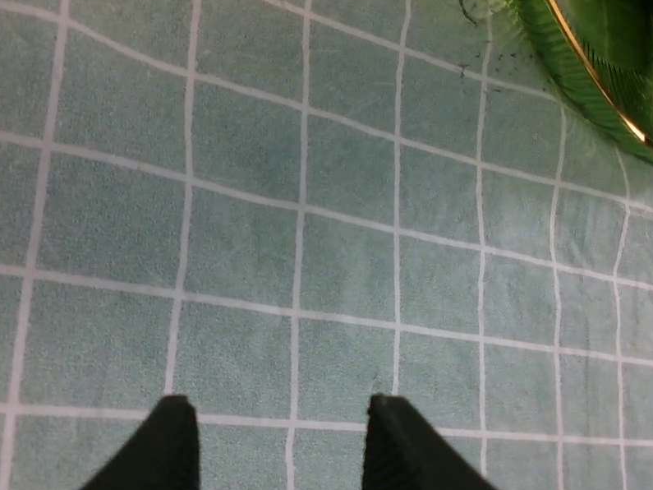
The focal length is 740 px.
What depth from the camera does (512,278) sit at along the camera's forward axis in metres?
0.341

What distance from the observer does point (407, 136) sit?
1.040 feet

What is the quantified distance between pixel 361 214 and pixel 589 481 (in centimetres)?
16.9

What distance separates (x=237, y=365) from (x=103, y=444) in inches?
2.07

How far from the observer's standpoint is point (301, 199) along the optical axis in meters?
0.279

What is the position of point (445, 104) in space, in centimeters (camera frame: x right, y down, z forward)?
(5.2, -6.1, 33.3)

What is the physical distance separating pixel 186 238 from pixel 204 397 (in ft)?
0.175

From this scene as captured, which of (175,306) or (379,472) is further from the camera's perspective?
(175,306)

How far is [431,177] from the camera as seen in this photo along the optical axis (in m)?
0.321

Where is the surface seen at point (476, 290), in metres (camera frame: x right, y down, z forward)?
(0.065, 0.020, 0.326)

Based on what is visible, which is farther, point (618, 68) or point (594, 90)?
point (618, 68)

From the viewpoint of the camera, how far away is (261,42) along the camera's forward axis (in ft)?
0.917

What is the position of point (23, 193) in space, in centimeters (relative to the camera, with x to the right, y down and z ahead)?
(-9.1, -1.5, 21.8)

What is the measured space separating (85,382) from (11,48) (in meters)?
0.104

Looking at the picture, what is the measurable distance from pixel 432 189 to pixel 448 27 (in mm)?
76

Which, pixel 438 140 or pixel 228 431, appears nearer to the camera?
pixel 228 431

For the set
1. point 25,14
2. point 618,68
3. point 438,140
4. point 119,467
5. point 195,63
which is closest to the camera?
point 119,467

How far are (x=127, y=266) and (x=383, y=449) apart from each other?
15.1 centimetres

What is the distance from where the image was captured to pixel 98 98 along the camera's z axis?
23.6cm

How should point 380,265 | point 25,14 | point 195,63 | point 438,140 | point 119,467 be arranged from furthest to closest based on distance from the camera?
point 438,140 > point 380,265 > point 195,63 > point 25,14 > point 119,467

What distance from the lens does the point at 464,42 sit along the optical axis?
344 millimetres

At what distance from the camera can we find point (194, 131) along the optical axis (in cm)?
25.6

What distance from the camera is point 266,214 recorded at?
0.880ft
